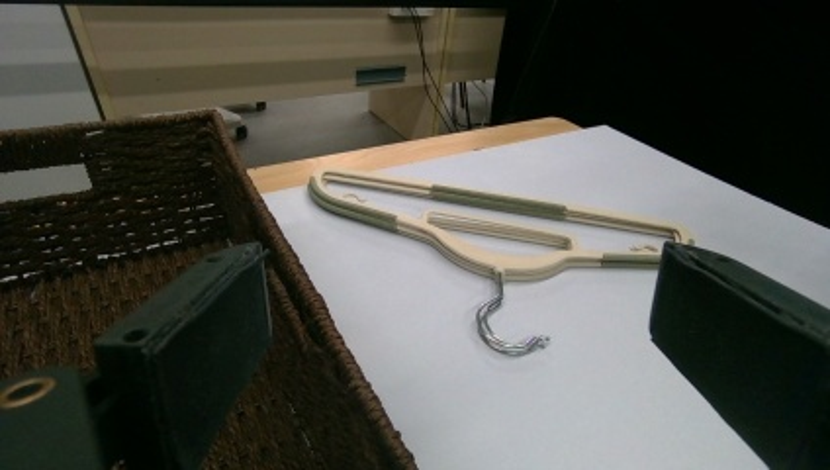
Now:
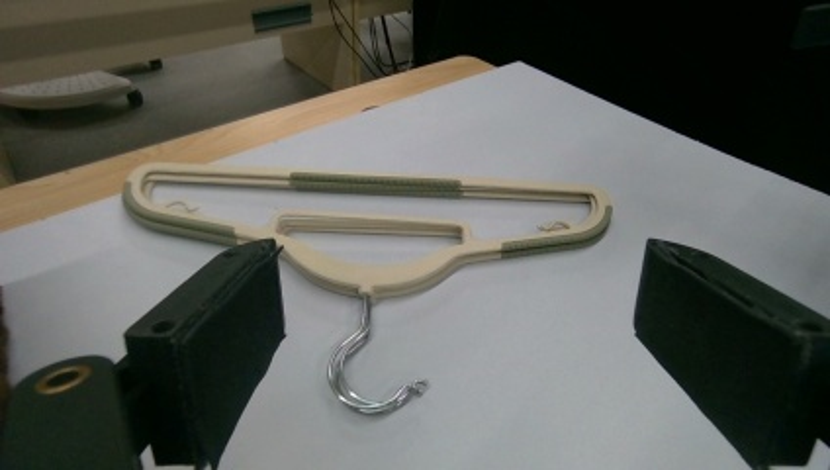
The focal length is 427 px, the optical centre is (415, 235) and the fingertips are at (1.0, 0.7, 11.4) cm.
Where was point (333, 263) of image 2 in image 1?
[473, 249]
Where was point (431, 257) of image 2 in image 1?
[547, 255]
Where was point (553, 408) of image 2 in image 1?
[648, 372]
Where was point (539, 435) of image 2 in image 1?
[638, 387]
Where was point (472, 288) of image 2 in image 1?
[579, 284]
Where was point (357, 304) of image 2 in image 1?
[490, 282]
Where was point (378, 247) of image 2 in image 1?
[503, 245]
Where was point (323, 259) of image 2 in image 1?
[465, 246]
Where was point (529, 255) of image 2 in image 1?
[624, 268]
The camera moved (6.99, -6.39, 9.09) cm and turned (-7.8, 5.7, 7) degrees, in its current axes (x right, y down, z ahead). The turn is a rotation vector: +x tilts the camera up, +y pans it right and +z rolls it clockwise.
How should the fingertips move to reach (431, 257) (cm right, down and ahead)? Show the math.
Same point in image 1: (547, 255)
Lens distortion: small
With the camera's turn undone = (547, 255) rotated by (7.8, -5.7, -7) degrees = (500, 184)
Shift in y = 184 - 257 = -73 px
Pixels from centre = 184 - 235 = -51 px
Depth = (focal length * move down - pixels from centre * move ahead) / shift = (427 * (-6.39) - (-51) * 9.09) / (-73) = (-2728.53 - (-463.59)) / (-73) = -2264.94 / (-73) = 31.0 cm
Right of the camera = (x - centre x) * depth / focal length = (431 - 415) * 31.0 / 427 = 1.2 cm
Down from the camera = (y - centre y) * depth / focal length = (257 - 235) * 31.0 / 427 = 1.6 cm
From the fingertips = (right, down, depth) - fingertips = (1.2, 1.6, 31.0) - (1.0, 0.7, 11.4) = (0.2, 0.9, 19.6) cm
Would the fingertips close on that exact spot? no
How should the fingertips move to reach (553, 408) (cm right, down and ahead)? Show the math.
Same point in image 1: (648, 372)
Lens distortion: small
With the camera's turn undone = (648, 372) rotated by (7.8, -5.7, -7) degrees = (600, 281)
Shift in y = 281 - 408 = -127 px
Pixels from centre = 281 - 235 = 46 px
Depth = (focal length * move down - pixels from centre * move ahead) / shift = (427 * (-6.39) - 46 * 9.09) / (-127) = (-2728.53 - 418.14) / (-127) = -3146.67 / (-127) = 24.8 cm
Right of the camera = (x - centre x) * depth / focal length = (553 - 415) * 24.8 / 427 = 8.0 cm
Down from the camera = (y - centre y) * depth / focal length = (408 - 235) * 24.8 / 427 = 10.0 cm
From the fingertips = (right, down, depth) - fingertips = (8.0, 10.0, 24.8) - (1.0, 0.7, 11.4) = (7.0, 9.3, 13.4) cm
Would the fingertips close on that exact spot? no
